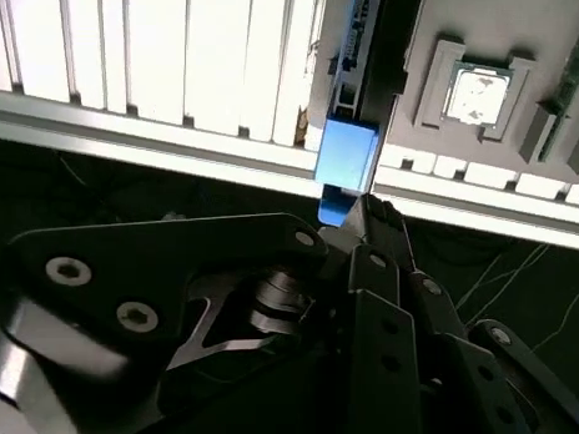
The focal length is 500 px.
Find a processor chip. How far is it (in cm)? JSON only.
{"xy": [476, 99], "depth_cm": 31.2}
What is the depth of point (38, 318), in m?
0.067
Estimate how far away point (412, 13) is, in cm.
16.5
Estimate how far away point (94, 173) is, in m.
1.289
